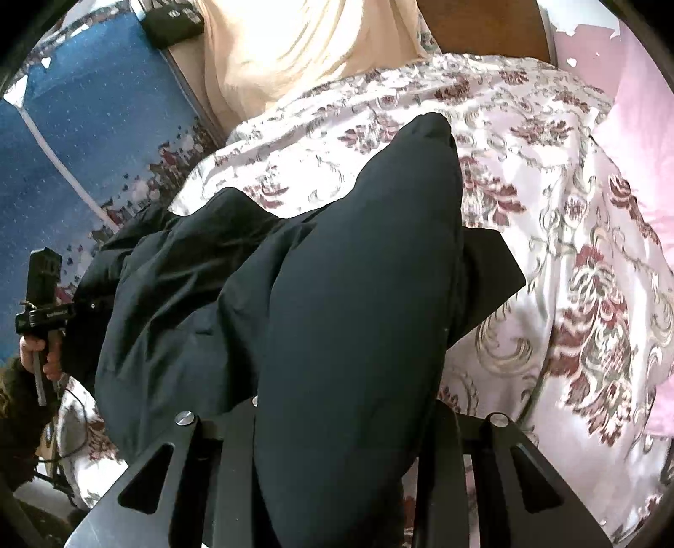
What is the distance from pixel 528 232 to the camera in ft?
0.81

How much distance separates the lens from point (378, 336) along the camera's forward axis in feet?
0.23

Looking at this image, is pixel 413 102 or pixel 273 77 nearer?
pixel 413 102

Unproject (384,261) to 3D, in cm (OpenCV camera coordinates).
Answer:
(1.4, -0.7, 7.9)

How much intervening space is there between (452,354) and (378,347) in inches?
6.24

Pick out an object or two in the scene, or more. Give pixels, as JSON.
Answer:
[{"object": "bedspread", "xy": [589, 253]}, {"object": "cream blanket", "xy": [295, 46]}, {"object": "dark box", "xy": [172, 20]}, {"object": "garment", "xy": [176, 294]}]

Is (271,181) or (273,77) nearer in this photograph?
(271,181)

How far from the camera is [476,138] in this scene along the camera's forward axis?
0.38 m

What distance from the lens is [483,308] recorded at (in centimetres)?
11.4

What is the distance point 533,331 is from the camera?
18.0cm

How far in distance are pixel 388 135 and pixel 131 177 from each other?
100.6cm

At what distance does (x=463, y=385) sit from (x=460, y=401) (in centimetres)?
1.4

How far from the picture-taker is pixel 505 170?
0.31 m

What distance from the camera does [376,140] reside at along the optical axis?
1.544 ft

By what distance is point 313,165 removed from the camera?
46.5 centimetres

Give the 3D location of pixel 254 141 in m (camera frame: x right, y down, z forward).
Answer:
(-0.221, -0.376, 0.582)

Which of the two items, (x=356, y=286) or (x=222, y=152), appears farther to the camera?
(x=222, y=152)
